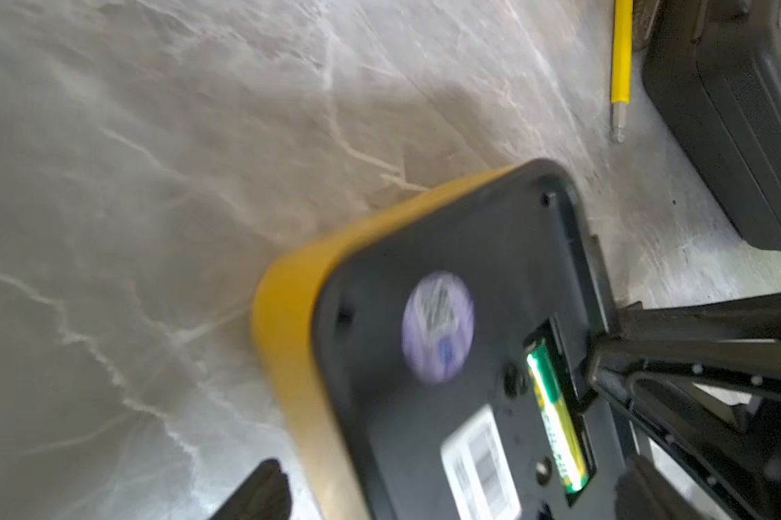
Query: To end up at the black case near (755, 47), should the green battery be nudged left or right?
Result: right
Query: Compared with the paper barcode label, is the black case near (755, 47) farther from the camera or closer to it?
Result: farther
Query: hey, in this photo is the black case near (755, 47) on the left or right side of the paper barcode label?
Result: right
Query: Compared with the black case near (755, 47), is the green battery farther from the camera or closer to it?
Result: closer
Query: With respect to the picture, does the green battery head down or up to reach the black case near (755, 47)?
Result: up
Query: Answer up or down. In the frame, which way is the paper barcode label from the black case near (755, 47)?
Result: down
